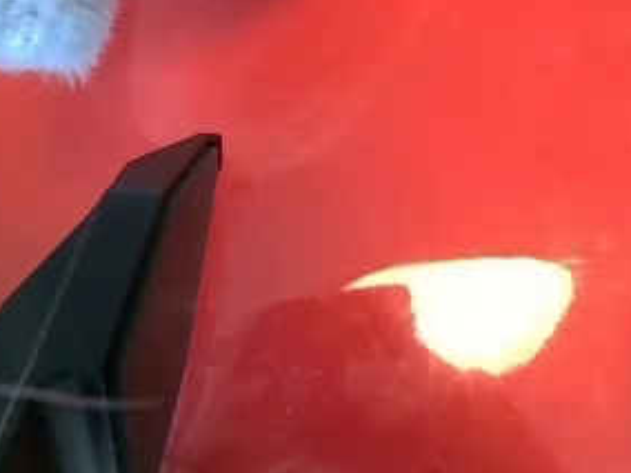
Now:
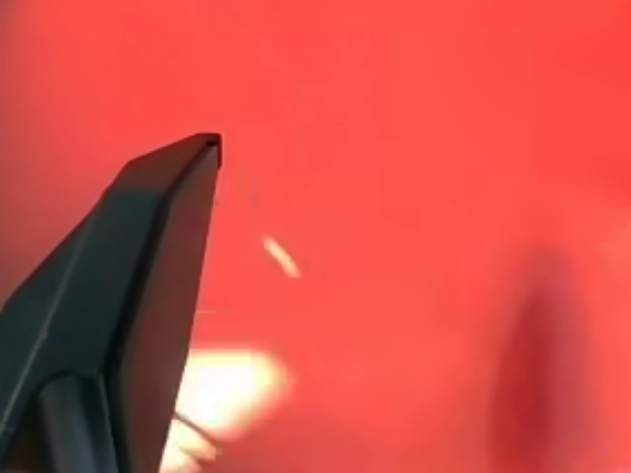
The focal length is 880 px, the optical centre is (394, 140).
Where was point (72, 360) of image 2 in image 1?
on the gripper
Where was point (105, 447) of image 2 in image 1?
on the gripper
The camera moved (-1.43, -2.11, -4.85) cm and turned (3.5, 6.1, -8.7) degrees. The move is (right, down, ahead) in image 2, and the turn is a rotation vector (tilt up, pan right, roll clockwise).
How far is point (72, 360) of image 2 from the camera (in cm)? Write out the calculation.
Match in image 1: it moves with the camera, so can't triangulate
Depth ≈ 7.8 cm
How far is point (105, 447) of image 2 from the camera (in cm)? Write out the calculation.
Match in image 1: it moves with the camera, so can't triangulate
Depth ≈ 8.2 cm
